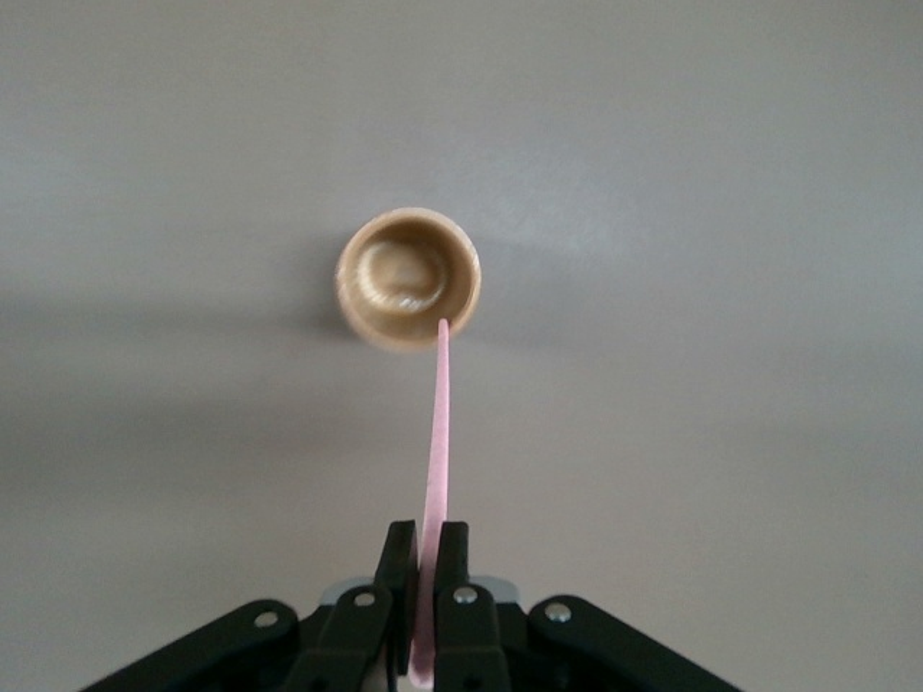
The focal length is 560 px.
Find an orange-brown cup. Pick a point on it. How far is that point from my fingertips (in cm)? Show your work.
Where the fingertips would meet: at (428, 551), depth ≈ 16.4 cm
Orange-brown cup: at (408, 273), depth ≈ 41.7 cm
Ahead = object depth - fingertip depth = 41.7 - 16.4 = 25.3 cm
Right of the fingertips ≈ -3.1 cm
Down from the fingertips ≈ -11.6 cm
Distance = sqrt(ahead^2 + right^2 + down^2) = sqrt(25.3^2 + (-3.1)^2 + (-11.6)^2) = 28.0 cm
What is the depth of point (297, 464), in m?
0.448
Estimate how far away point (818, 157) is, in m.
0.451
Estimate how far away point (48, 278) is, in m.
0.407
